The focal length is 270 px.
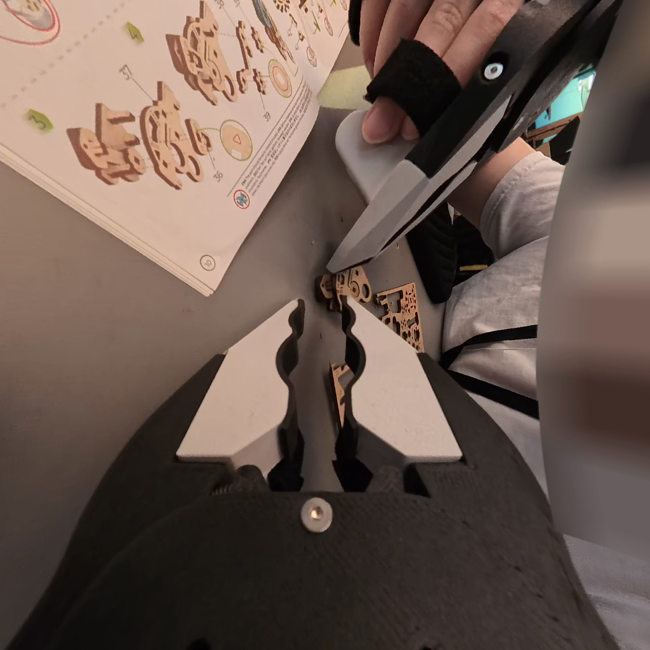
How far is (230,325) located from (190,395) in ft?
0.15

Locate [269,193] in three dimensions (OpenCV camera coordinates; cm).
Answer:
(-2.6, -6.3, 13.1)

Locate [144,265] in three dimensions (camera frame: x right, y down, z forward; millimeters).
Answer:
(-63, -21, 95)

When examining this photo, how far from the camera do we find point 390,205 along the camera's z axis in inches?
4.96

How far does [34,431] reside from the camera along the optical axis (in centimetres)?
7.2

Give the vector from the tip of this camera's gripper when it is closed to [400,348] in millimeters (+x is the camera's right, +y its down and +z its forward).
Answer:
(27, 23, -56)

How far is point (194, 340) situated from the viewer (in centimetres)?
10.8

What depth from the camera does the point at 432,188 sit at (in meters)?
0.13

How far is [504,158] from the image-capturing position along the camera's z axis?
0.33 m

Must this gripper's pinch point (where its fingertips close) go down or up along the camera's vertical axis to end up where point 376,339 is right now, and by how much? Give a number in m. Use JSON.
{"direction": "down", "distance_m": 0.020}

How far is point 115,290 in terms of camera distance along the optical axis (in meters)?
0.09

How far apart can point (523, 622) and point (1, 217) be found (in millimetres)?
134

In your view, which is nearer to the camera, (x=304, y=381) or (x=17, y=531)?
(x=17, y=531)

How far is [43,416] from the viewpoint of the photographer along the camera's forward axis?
0.07 metres

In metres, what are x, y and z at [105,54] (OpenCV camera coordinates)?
(-0.067, -0.082, 0.083)

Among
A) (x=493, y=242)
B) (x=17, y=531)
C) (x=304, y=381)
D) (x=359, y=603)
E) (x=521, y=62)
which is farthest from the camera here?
(x=493, y=242)

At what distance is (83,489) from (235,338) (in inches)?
2.64

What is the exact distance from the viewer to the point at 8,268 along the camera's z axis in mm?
70

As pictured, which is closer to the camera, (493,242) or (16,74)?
(16,74)

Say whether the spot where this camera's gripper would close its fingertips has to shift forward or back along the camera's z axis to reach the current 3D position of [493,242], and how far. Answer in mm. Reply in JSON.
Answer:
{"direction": "forward", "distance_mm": 228}

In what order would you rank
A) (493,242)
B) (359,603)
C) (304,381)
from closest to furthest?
(359,603), (304,381), (493,242)

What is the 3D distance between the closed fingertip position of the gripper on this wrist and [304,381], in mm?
48

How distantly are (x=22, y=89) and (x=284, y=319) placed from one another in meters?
0.10

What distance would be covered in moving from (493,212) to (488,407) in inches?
9.65

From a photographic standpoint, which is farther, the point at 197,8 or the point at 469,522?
the point at 197,8

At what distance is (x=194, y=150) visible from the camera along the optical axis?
105 millimetres

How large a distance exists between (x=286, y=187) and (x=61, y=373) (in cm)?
13.0
